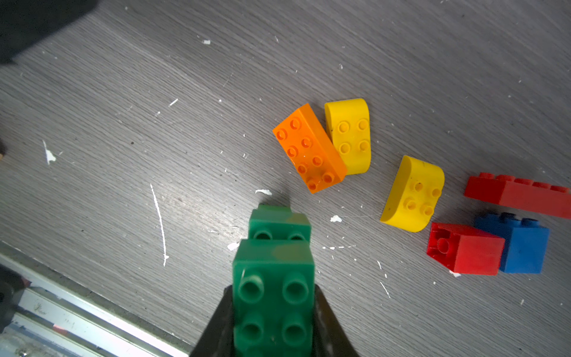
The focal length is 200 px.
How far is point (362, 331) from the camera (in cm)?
21.4
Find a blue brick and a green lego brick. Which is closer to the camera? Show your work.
Blue brick: pixel (494, 223), depth ≈ 17.8 cm
Green lego brick: pixel (274, 265), depth ≈ 7.7 cm
Depths: 7.7 < 17.8
Answer: green lego brick
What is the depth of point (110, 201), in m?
0.195
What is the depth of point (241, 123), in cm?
18.5
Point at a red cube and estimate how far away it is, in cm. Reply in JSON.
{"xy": [467, 249], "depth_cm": 16.8}
